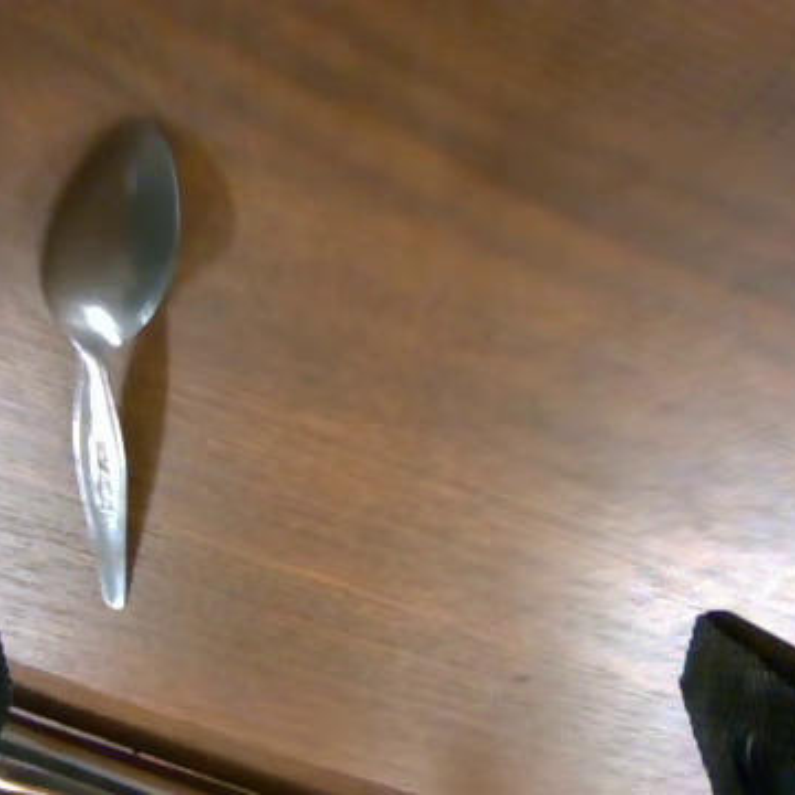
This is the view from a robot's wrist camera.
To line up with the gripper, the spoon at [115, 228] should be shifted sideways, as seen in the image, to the right.
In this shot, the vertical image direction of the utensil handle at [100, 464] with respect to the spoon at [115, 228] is down.
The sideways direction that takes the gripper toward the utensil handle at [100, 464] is left.
